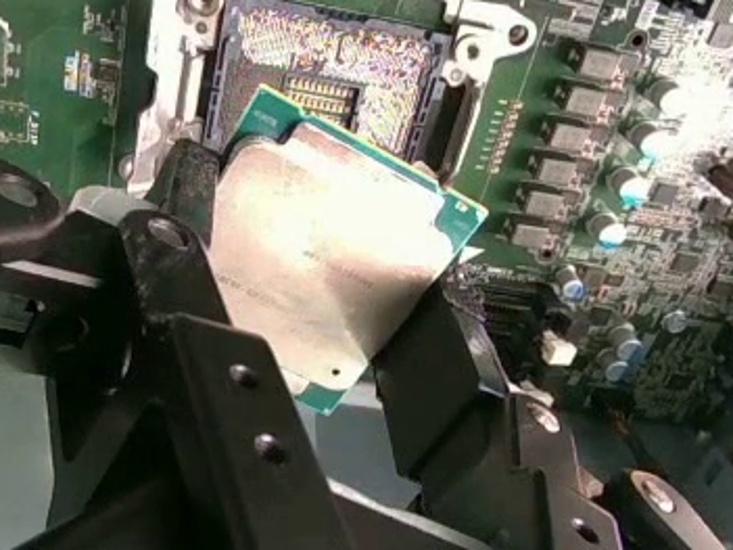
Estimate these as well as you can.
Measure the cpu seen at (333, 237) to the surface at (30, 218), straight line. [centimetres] 5.2 centimetres
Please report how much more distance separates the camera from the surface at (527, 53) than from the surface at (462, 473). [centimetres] 10.7 centimetres
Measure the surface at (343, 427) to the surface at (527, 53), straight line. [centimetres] 12.4 centimetres
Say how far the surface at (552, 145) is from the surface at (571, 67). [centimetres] 2.1 centimetres
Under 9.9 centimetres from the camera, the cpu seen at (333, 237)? no
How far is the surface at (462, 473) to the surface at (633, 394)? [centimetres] 19.2 centimetres
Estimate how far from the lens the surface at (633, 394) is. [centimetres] 29.6 centimetres
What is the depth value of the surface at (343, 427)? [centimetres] 26.5 centimetres
